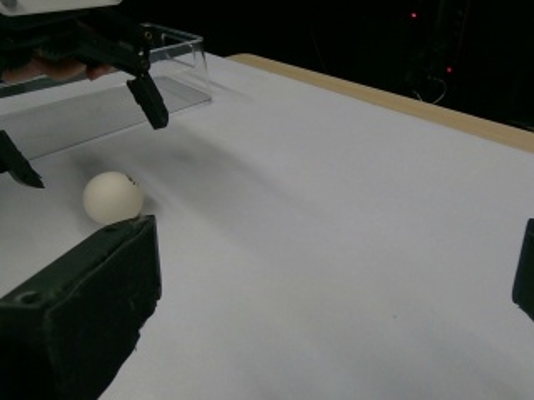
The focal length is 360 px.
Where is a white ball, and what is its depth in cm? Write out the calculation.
Position in the image: (112, 197)
Edge pixels: (84, 198), (142, 198)
Size in pixels = 142 - 84 = 58 px
Physical size: about 3.8 cm
Distance = focal length * physical size / size in pixels = 360 * 3.8 / 58 = 23.6 cm
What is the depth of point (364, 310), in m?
0.203
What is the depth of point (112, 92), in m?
0.500
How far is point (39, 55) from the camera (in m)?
0.261
